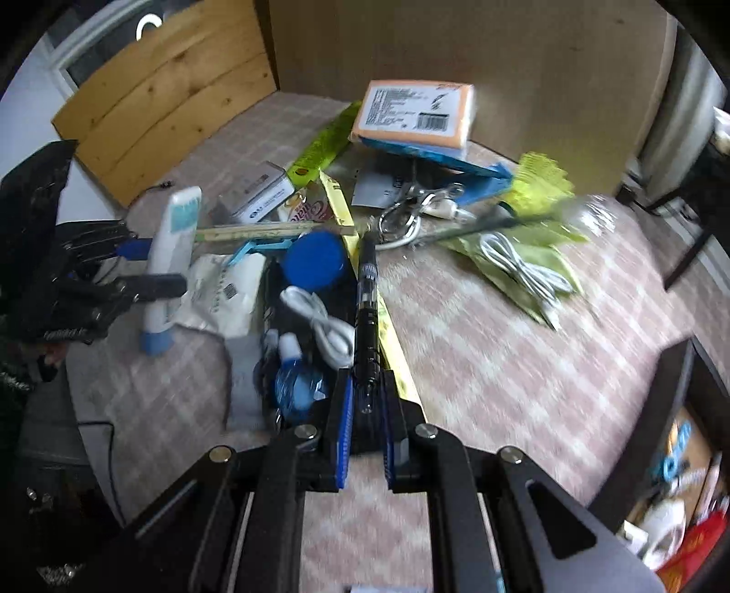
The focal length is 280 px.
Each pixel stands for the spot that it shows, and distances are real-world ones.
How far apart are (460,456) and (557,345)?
0.16 meters

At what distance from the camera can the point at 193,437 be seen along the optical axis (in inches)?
7.36

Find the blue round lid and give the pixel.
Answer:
(315, 262)

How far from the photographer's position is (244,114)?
39.7 cm

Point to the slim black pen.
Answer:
[367,315]

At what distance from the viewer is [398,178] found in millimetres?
229

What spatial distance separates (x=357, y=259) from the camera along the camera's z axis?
0.19 meters

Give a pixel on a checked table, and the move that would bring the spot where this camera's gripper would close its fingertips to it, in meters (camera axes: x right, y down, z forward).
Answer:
[479, 365], offset (0.076, 0.004, 0.048)

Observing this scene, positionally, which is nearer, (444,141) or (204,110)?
(444,141)

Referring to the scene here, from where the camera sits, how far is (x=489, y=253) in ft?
0.61

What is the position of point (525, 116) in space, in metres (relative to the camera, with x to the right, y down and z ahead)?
(0.156, -0.184, 0.195)

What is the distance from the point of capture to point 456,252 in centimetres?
21.2

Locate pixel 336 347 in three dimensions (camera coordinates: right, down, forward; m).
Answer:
(-0.017, 0.026, 0.169)

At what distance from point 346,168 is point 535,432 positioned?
0.29 m

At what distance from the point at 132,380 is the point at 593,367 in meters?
0.43

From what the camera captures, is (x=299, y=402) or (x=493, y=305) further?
(x=493, y=305)

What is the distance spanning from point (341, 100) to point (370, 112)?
174 millimetres

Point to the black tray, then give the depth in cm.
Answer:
[274,292], 20.9 cm

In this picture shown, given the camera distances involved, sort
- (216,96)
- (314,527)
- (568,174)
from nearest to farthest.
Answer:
1. (314,527)
2. (568,174)
3. (216,96)

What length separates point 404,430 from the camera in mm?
79

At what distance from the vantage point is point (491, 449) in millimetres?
154
